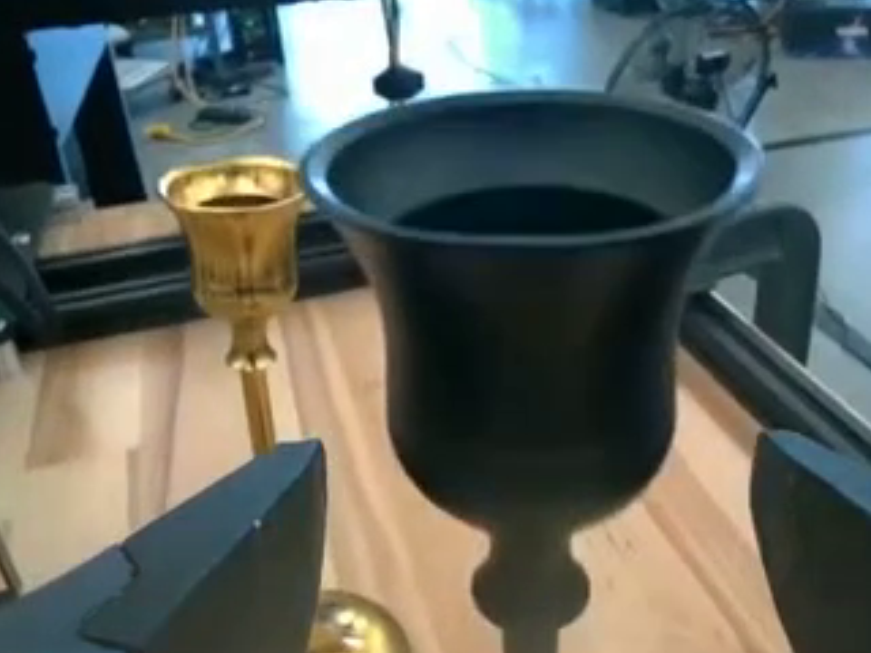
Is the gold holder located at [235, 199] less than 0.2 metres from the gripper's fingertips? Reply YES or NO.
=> YES
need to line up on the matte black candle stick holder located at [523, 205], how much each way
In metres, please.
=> left: 0.002, up: 0.027
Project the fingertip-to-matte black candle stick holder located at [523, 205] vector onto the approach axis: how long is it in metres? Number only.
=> 0.027
